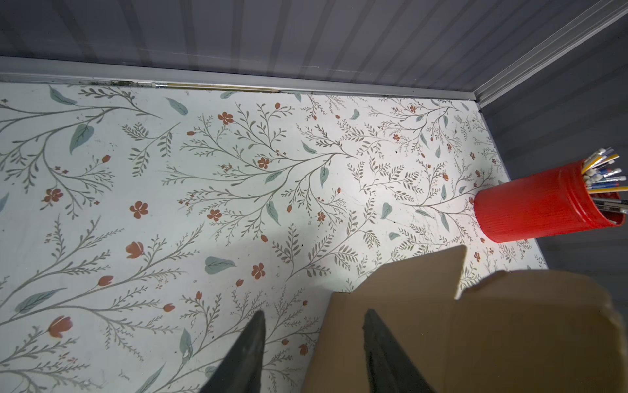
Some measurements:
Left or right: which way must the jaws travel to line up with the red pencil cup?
right
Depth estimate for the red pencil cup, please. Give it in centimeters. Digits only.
34.9
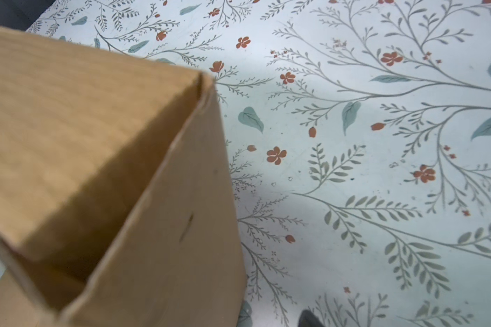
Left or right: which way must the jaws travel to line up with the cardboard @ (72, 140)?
left
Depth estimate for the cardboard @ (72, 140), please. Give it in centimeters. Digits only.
4.3
